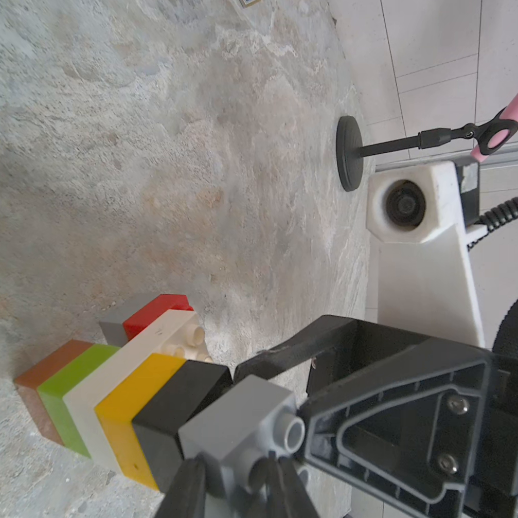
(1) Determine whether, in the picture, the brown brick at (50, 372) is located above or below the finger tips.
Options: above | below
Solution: above
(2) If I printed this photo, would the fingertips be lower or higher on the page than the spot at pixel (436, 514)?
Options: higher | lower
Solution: higher
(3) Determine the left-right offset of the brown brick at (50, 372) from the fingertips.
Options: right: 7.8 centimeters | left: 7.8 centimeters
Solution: left: 7.8 centimeters
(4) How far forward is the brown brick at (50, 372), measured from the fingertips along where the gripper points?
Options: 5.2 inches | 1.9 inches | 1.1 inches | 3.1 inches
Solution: 1.9 inches
